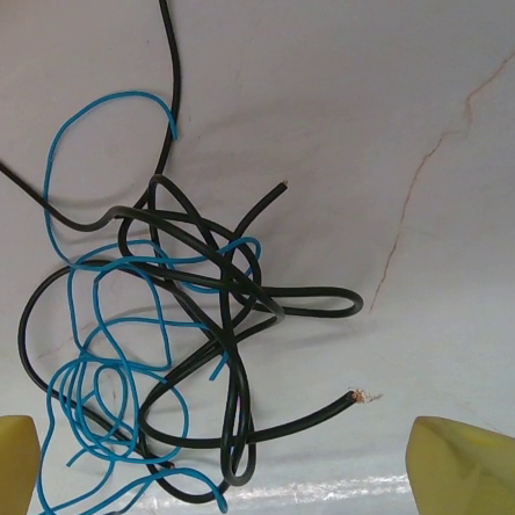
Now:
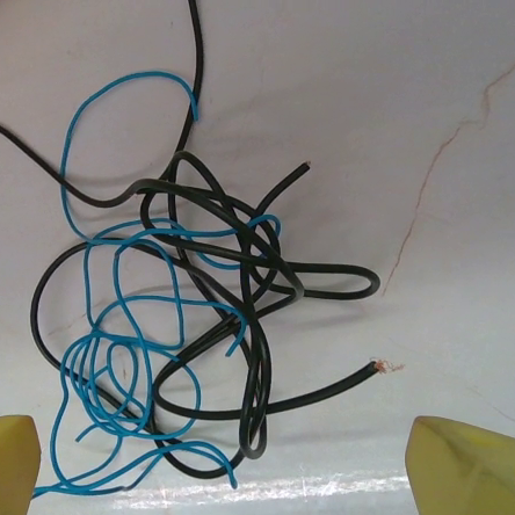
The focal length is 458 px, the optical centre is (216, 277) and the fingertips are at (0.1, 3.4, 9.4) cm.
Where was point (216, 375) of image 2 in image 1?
[205, 395]
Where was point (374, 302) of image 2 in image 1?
[360, 319]
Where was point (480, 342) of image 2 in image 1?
[471, 358]
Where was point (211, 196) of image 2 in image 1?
[188, 220]
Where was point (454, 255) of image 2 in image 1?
[440, 269]
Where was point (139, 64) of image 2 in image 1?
[116, 84]
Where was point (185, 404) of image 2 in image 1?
[171, 430]
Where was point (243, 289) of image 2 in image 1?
[222, 315]
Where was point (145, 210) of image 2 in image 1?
[123, 237]
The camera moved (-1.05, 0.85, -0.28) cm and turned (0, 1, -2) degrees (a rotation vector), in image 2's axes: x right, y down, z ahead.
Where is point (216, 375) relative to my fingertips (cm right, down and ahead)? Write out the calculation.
Match in image 1: (205, 395)
Lens distortion: small
Corrected for the turn = (205, 395) rotated by (0, -1, 2) degrees = (193, 394)
Shift in x = 193 - 216 = -23 px
Pixels from centre = 193 - 216 = -23 px
Depth = (focal length × move right - pixels from centre × move ahead) / shift = (458 × (-1.05) - (-23) × (-0.28)) / (-23) = (-480.9 - 6.44) / (-23) = -487.34 / (-23) = 21.2 cm
Right of the camera = (x - centre x) × depth / focal length = (216 - 216) × 21.2 / 458 = 0.0 cm
Down from the camera = (y - centre y) × depth / focal length = (375 - 277) × 21.2 / 458 = 4.5 cm
Offset = (right, down, depth) - fingertips = (0.0, 4.5, 21.2) - (0.1, 3.4, 9.4) = (-0.1, 1.1, 11.8) cm
Between the fingers? no
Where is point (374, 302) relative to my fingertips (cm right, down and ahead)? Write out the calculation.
Match in image 1: (360, 319)
Lens distortion: small
Corrected for the turn = (360, 319) rotated by (0, -1, 2) degrees = (350, 324)
Shift in x = 350 - 374 = -24 px
Pixels from centre = 350 - 216 = 134 px
Depth = (focal length × move right - pixels from centre × move ahead) / shift = (458 × (-1.05) - 134 × (-0.28)) / (-24) = (-480.9 - (-37.52)) / (-24) = -443.38 / (-24) = 18.5 cm
Right of the camera = (x - centre x) × depth / focal length = (374 - 216) × 18.5 / 458 = 6.4 cm
Down from the camera = (y - centre y) × depth / focal length = (302 - 277) × 18.5 / 458 = 1.0 cm
Offset = (right, down, depth) - fingertips = (6.4, 1.0, 18.5) - (0.1, 3.4, 9.4) = (6.3, -2.4, 9.1) cm
Between the fingers? no
